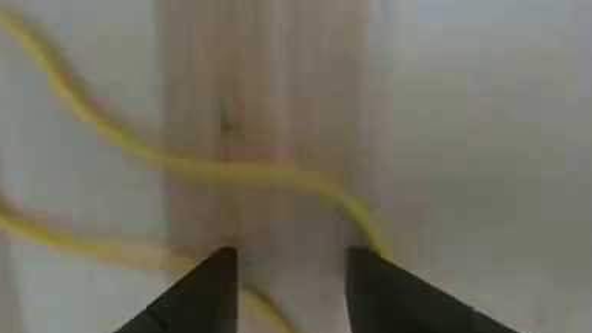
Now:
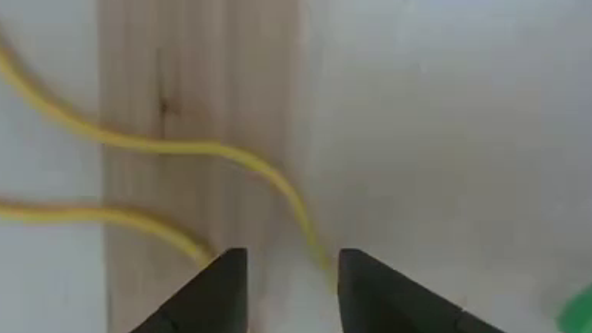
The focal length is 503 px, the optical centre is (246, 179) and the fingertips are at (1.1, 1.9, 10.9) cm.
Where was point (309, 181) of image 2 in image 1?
[376, 200]
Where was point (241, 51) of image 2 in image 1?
[302, 69]
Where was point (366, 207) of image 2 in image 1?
[435, 223]
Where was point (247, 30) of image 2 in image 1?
[308, 46]
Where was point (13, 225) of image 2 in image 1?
[75, 255]
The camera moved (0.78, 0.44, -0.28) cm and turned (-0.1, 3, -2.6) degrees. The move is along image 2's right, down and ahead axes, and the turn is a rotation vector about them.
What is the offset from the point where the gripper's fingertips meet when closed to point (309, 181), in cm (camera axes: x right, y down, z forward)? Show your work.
In image 1: (376, 200)
Lens distortion: small
Corrected for the turn = (376, 200) rotated by (0.1, -3, 2.6) degrees = (347, 204)
Shift in x = 347 - 309 = 38 px
Pixels from centre = 347 - 246 = 101 px
Depth = (focal length × move right - pixels from centre × move ahead) / shift = (503 × 0.78 - 101 × (-0.28)) / 38 = (392.34 - (-28.28)) / 38 = 420.62 / 38 = 11.1 cm
Right of the camera = (x - centre x) × depth / focal length = (309 - 246) × 11.1 / 503 = 1.4 cm
Down from the camera = (y - centre y) × depth / focal length = (181 - 179) × 11.1 / 503 = 0.0 cm
Offset = (right, down, depth) - fingertips = (1.4, 0.0, 11.1) - (1.1, 1.9, 10.9) = (0.3, -1.9, 0.2) cm
If I closed now, would that point be between the fingertips? maybe
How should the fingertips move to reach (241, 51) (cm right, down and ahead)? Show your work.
In image 1: (302, 69)
Lens distortion: small
Corrected for the turn = (302, 69) rotated by (0.1, -3, 2.6) degrees = (280, 71)
Shift in x = 280 - 241 = 39 px
Pixels from centre = 280 - 246 = 34 px
Depth = (focal length × move right - pixels from centre × move ahead) / shift = (503 × 0.78 - 34 × (-0.28)) / 39 = (392.34 - (-9.52)) / 39 = 401.86 / 39 = 10.3 cm
Right of the camera = (x - centre x) × depth / focal length = (241 - 246) × 10.3 / 503 = -0.1 cm
Down from the camera = (y - centre y) × depth / focal length = (51 - 179) × 10.3 / 503 = -2.6 cm
Offset = (right, down, depth) - fingertips = (-0.1, -2.6, 10.3) - (1.1, 1.9, 10.9) = (-1.2, -4.5, -0.6) cm
If I closed now, would that point be between the fingertips? no
